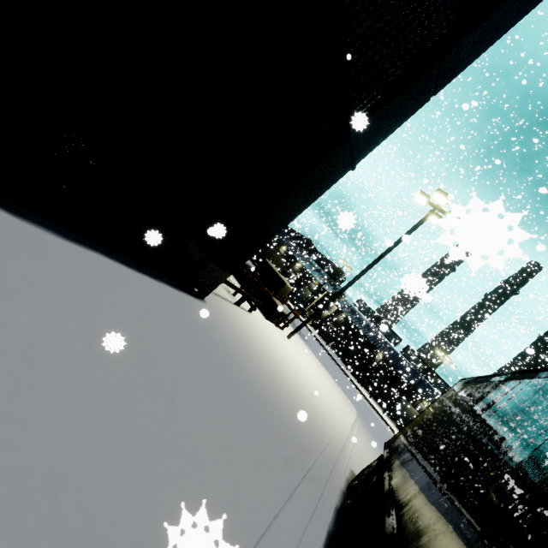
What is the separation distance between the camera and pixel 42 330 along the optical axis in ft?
7.78

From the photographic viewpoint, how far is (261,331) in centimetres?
973

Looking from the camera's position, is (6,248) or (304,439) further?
(304,439)

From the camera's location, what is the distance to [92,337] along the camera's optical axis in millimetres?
2777

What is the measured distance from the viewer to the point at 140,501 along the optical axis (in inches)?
79.7

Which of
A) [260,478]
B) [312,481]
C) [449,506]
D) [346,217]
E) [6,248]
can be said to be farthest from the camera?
[312,481]

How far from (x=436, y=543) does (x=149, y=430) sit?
2583 mm

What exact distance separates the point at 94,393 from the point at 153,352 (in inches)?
45.1

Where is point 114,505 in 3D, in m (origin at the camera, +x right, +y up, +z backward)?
(-1.08, -1.57, -1.85)

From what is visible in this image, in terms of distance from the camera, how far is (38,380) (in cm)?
203

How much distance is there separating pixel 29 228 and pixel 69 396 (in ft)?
7.42

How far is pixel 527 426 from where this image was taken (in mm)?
2730

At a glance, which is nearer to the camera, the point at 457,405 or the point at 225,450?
the point at 225,450

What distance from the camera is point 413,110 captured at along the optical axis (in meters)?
6.45

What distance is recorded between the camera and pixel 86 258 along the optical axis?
3775 mm

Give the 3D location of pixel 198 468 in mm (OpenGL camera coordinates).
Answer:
(-744, -1913, -2691)

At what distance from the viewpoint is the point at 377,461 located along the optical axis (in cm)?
636

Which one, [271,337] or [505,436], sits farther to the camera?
[271,337]

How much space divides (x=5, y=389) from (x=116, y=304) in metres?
1.79

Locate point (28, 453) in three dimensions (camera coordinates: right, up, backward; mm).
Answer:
(-1491, -1090, -1665)

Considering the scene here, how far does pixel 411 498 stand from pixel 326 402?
23.9 feet

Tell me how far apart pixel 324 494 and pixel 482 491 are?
141 inches

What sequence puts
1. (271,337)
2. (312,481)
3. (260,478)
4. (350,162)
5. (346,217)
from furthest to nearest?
1. (271,337)
2. (350,162)
3. (312,481)
4. (260,478)
5. (346,217)
